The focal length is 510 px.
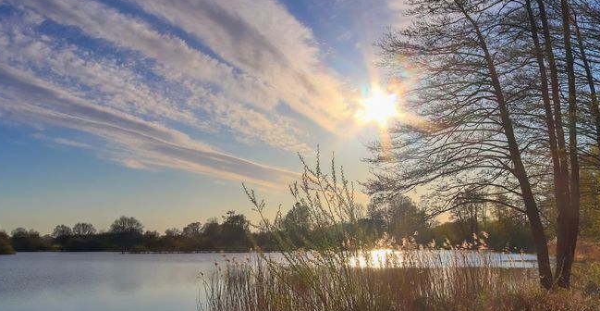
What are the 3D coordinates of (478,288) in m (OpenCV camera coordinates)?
(3.21, 2.39, 9.24)

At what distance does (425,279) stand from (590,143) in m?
5.18

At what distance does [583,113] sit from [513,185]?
162 inches

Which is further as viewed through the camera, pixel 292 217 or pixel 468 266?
pixel 468 266

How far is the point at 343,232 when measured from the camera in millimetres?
5736

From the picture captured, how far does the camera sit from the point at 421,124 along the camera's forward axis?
41.0 feet

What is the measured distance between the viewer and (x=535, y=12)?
11.5 metres

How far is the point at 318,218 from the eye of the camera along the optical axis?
5639 millimetres

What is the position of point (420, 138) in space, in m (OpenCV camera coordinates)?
(2.92, -0.42, 12.48)

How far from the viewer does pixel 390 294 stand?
6.64m

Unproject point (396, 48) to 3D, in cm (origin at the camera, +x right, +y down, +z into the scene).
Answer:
(241, -267, 1288)

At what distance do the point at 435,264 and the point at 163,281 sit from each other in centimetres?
1986

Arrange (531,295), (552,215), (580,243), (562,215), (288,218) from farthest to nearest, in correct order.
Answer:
(580,243) → (552,215) → (562,215) → (531,295) → (288,218)

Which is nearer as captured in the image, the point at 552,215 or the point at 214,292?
the point at 214,292

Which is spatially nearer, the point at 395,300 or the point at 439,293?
the point at 395,300

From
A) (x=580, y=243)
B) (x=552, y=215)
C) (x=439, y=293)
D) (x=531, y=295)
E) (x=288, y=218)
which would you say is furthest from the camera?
(x=580, y=243)

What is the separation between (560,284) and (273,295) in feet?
24.3

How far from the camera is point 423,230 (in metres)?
13.5

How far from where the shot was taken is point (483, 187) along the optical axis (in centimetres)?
1264

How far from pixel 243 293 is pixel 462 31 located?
26.0ft

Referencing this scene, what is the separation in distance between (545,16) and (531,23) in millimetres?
380

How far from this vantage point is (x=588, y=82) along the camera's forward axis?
11.2m

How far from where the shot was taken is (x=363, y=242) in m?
5.82
